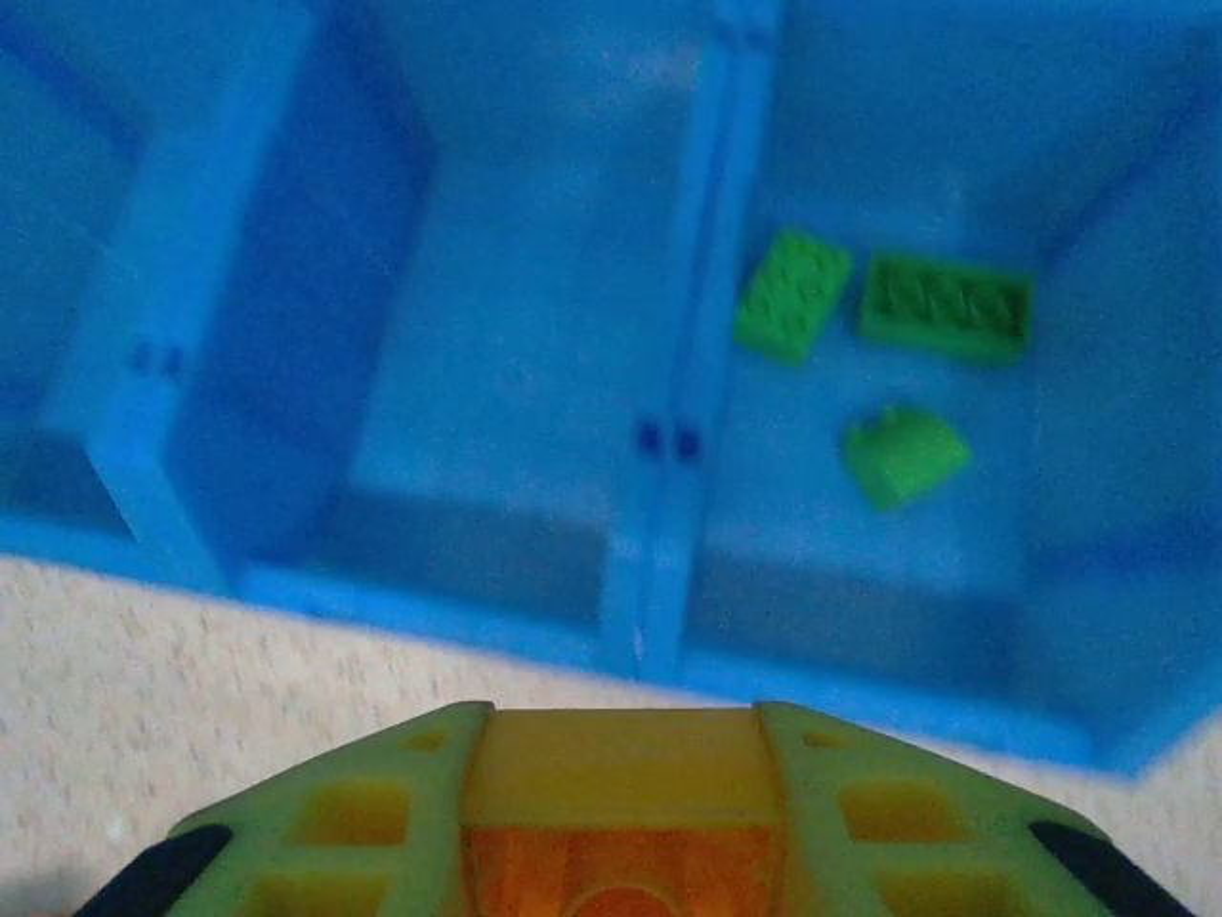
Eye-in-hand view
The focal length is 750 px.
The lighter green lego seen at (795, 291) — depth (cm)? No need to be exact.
about 30 cm
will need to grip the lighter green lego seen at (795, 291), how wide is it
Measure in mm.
about 35 mm
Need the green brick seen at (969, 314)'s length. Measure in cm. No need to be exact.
about 6 cm
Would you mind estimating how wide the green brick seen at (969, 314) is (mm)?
about 35 mm
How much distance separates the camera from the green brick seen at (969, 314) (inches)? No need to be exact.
about 12 in
